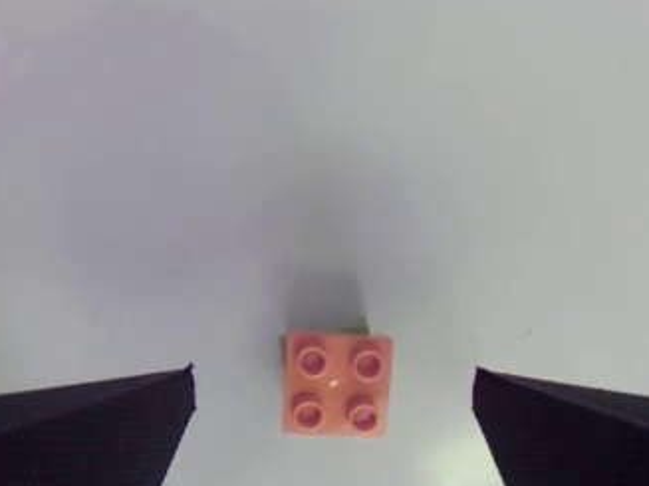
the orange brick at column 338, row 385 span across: 31 mm
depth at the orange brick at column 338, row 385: 134 mm
